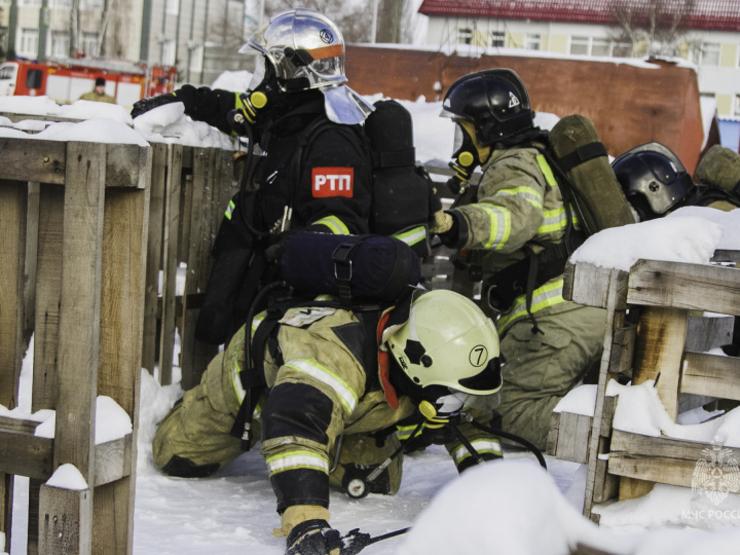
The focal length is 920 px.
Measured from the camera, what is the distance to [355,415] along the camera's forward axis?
378cm

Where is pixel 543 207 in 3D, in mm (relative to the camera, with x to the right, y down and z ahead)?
(920, -374, 4877)

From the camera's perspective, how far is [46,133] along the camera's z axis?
2.47 meters

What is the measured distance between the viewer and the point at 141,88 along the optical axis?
24.0 meters

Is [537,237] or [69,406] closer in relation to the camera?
[69,406]

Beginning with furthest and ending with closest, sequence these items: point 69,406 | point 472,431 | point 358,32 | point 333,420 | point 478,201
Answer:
point 358,32, point 478,201, point 472,431, point 333,420, point 69,406

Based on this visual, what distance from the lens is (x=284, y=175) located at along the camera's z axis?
4489mm

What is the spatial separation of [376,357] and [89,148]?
1.65 meters

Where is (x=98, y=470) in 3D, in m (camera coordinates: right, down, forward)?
(-0.74, 0.53, 2.51)

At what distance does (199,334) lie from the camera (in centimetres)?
481

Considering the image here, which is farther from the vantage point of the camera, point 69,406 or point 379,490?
point 379,490

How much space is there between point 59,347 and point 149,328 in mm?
2218

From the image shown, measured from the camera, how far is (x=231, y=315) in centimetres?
468

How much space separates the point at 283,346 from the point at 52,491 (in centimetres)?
133

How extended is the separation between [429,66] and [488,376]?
1207cm

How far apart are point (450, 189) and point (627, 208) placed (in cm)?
107

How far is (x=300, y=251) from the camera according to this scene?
3.79 meters

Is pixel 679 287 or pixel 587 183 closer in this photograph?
pixel 679 287

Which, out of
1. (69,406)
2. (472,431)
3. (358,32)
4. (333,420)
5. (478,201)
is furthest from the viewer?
(358,32)

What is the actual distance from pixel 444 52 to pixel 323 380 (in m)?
12.3

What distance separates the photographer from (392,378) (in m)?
3.69

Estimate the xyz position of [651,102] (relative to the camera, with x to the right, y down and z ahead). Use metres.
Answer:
(4.44, -2.77, 14.51)

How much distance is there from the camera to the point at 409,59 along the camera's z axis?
49.7 feet
